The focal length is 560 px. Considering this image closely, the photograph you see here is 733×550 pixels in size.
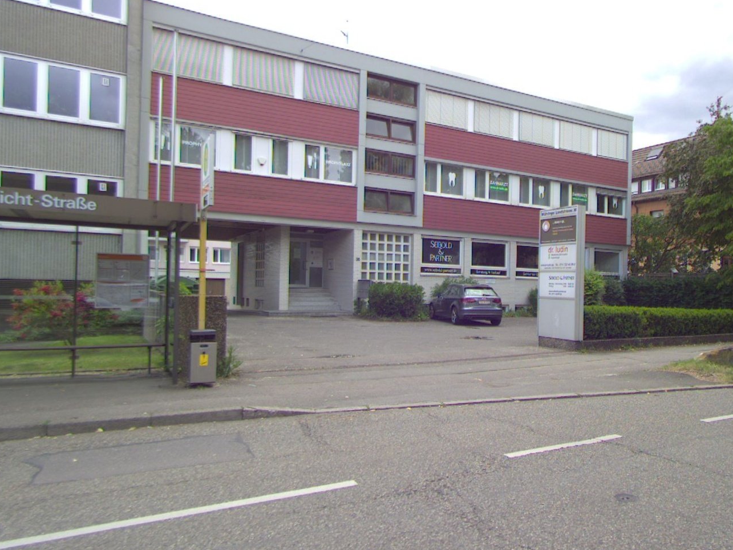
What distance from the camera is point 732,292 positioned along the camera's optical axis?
2390 centimetres

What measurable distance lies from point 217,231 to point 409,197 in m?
9.22

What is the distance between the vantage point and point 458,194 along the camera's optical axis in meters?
25.4

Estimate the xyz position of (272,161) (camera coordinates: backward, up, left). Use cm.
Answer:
(-2224, 421, 355)

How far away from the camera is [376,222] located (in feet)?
77.8

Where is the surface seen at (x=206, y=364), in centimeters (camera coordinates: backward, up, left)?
(-818, -121, 223)

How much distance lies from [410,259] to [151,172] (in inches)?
415

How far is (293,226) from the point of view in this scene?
2408cm

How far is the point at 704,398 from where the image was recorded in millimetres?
7696

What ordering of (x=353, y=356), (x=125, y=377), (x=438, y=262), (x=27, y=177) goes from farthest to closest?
(x=438, y=262) → (x=27, y=177) → (x=353, y=356) → (x=125, y=377)

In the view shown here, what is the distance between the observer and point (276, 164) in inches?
877

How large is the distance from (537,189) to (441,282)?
744cm

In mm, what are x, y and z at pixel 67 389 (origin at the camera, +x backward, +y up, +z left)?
(-8174, -1516, 4072)

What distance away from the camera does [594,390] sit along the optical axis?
8.34m

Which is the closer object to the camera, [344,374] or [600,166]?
[344,374]

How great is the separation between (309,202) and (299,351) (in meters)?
11.2

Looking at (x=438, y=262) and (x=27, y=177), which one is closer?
(x=27, y=177)

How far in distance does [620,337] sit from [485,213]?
13.7 m

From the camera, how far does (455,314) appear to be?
768 inches

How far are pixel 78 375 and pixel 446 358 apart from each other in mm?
6218

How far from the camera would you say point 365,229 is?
23.8 meters

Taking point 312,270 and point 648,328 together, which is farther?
point 312,270

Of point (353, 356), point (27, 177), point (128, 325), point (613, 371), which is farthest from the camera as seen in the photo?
point (27, 177)
